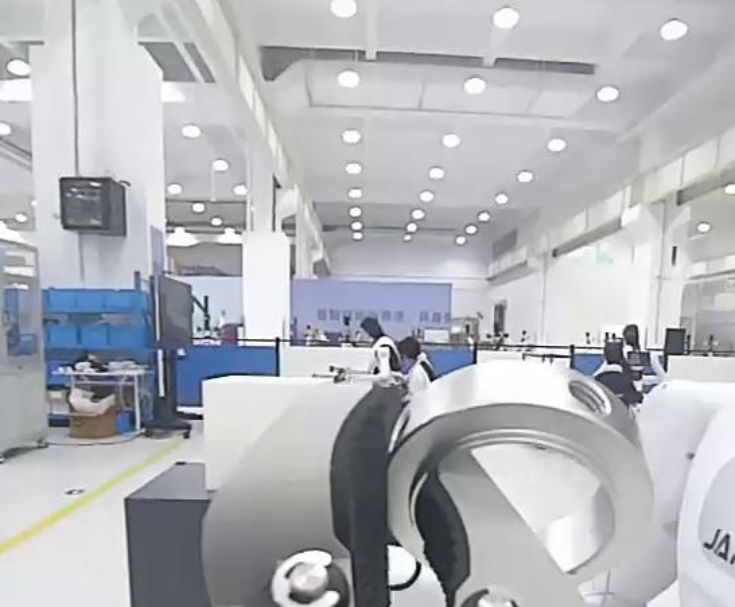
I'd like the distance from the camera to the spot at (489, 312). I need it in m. 7.82
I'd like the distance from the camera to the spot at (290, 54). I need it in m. 7.97
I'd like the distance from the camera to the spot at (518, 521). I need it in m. 0.10
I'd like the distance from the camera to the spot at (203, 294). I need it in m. 8.07
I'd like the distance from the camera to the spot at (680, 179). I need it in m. 8.13
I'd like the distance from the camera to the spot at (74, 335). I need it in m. 6.50
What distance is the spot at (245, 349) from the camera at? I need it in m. 7.36
